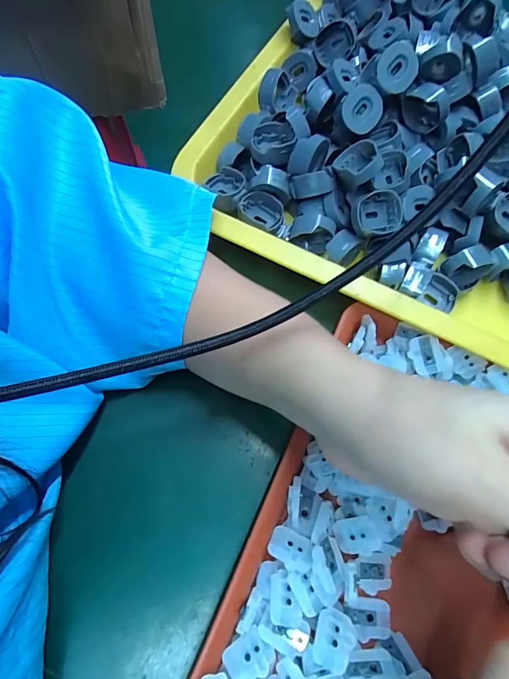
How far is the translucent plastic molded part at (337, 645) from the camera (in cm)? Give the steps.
Opposite edges: (343, 612), (331, 673)
Physical size ≈ 2.7 cm
Size in pixels = √((343 - 331)² + (673 - 612)²) = 62 px
Focal length ≈ 400 px
Distance from the camera = focal length × physical size / size in pixels = 400 × 2.7 / 62 = 17.4 cm
